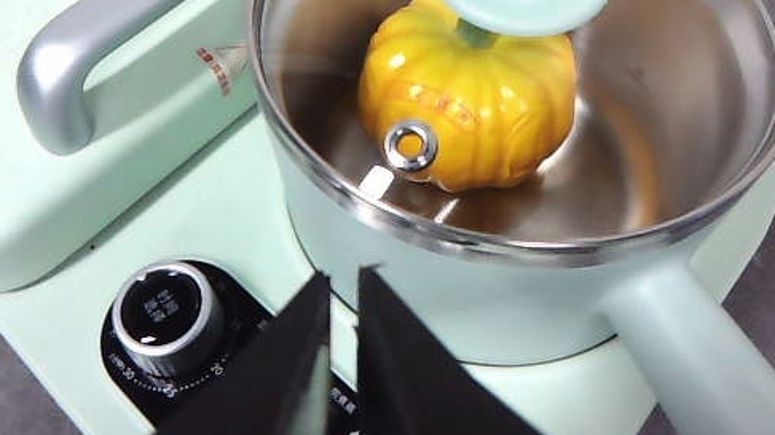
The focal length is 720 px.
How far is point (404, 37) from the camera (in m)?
0.263
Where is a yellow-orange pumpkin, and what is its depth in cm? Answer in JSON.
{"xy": [471, 113], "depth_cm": 24.5}
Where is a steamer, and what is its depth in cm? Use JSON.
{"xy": [504, 300], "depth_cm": 19.2}
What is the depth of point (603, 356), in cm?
24.0
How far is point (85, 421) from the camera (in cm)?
23.6
